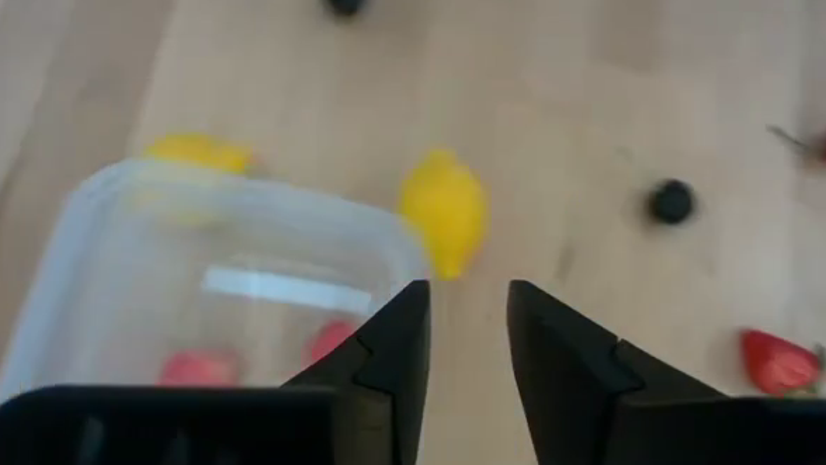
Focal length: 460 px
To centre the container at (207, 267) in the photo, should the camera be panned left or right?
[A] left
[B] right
A
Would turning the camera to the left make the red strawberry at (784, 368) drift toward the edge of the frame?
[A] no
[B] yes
B
